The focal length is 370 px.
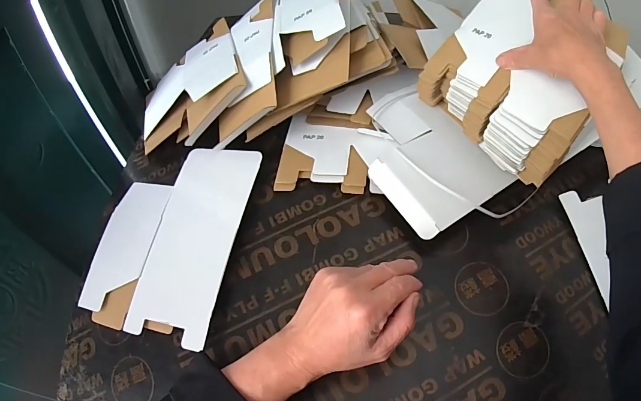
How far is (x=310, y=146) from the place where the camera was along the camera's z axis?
0.478 m

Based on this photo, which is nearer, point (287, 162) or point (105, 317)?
point (105, 317)

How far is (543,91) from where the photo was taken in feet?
1.070

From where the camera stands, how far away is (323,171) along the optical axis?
45.2cm

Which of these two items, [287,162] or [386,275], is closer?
[386,275]

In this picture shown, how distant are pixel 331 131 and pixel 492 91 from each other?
0.697ft

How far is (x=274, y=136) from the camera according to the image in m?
0.506

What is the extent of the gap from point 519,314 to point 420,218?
0.152 meters

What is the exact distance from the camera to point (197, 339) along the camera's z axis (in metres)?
0.337

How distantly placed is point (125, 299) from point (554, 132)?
1.643 ft

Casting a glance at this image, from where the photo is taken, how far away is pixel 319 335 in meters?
0.269

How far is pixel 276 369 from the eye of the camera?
27.4cm

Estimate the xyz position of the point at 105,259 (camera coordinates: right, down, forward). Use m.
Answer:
(-0.274, 0.061, 0.403)

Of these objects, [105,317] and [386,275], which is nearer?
[386,275]

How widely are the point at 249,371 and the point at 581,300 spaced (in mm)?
367

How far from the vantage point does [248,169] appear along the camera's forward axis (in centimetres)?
45.5

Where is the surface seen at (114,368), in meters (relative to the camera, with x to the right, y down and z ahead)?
(-0.246, 0.175, 0.342)

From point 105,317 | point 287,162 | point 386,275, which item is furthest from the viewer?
point 287,162

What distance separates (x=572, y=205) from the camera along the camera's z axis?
0.393m

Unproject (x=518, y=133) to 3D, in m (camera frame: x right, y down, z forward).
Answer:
(0.202, -0.076, 0.343)

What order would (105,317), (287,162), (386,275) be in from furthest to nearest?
(287,162), (105,317), (386,275)

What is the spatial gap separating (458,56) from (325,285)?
31.1 cm

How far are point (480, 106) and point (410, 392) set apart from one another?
313 millimetres
